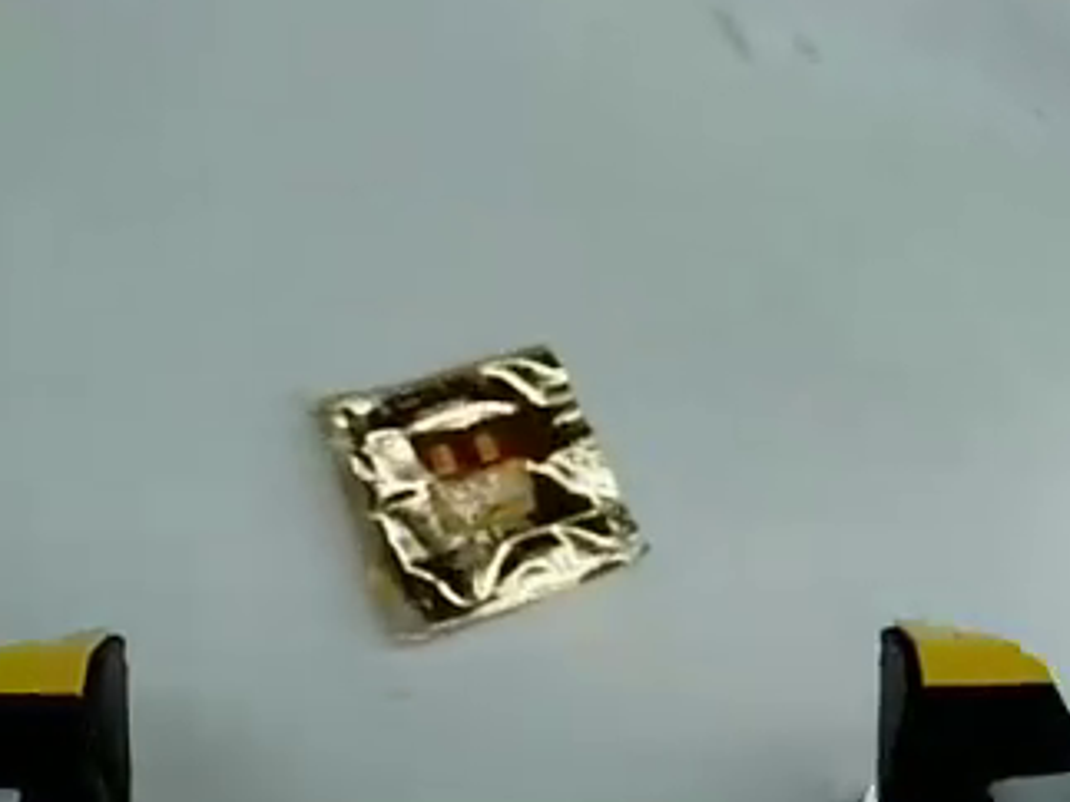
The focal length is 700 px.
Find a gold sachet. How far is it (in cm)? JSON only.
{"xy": [478, 488], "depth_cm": 16.3}
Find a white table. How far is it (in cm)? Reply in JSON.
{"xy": [180, 124], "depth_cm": 23.3}
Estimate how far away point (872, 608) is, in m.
0.151
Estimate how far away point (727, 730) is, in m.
0.133
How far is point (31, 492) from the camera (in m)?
0.148
